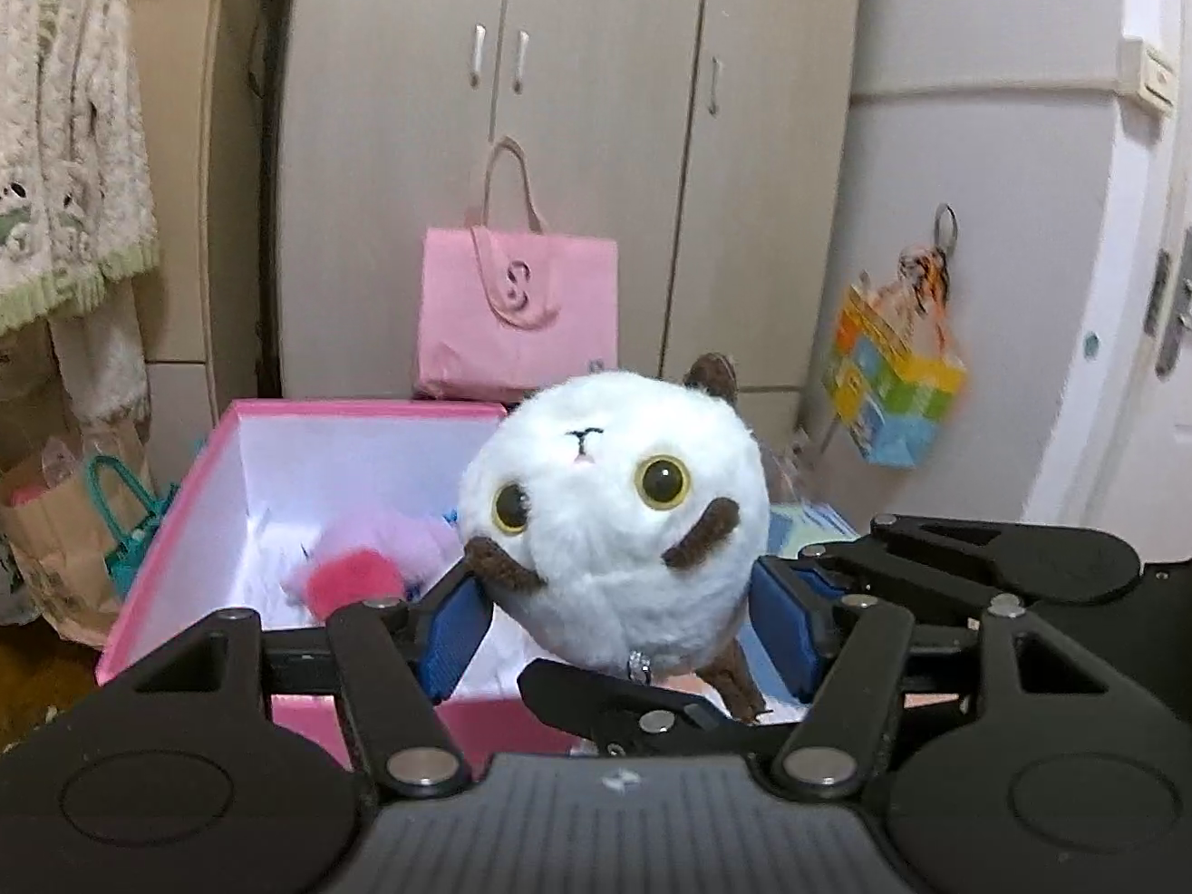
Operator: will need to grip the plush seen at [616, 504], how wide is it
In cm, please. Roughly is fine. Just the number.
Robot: 7
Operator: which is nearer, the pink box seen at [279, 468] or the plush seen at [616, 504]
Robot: plush
